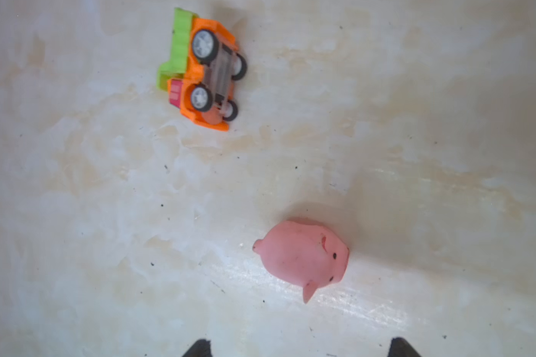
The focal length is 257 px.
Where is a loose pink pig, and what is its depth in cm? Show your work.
Location: (302, 255)
Endpoints: (274, 225), (332, 283)
Apparent size = sqrt((332 - 274)^2 + (283 - 225)^2) = 82 px
Physical size: about 4.1 cm
Distance = focal length * physical size / apparent size = 257 * 4.1 / 82 = 12.8 cm
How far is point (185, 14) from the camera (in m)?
0.122
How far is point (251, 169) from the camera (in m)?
0.153
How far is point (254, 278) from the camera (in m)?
0.163
